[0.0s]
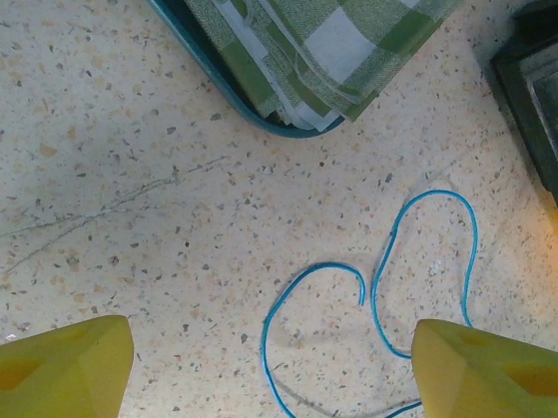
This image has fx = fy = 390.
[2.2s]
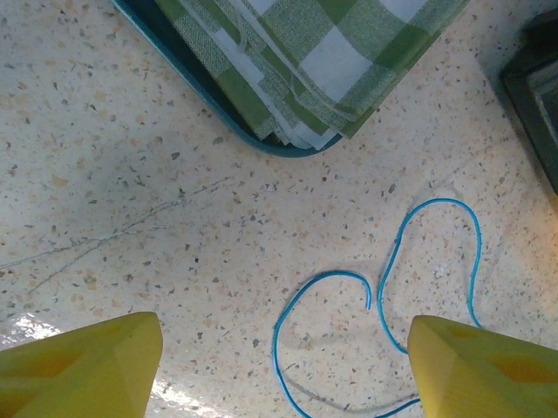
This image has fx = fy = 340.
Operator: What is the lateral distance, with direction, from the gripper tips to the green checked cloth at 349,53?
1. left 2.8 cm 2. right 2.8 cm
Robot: 2
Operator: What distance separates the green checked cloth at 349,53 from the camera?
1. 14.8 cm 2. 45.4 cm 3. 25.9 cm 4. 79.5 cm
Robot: 1
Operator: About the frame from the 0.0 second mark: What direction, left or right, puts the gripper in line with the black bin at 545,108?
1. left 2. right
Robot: 2
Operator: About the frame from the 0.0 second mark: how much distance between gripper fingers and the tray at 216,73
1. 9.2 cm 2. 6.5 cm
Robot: 1
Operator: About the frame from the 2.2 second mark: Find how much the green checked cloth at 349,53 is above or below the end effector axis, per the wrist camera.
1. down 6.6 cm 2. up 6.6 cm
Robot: 2
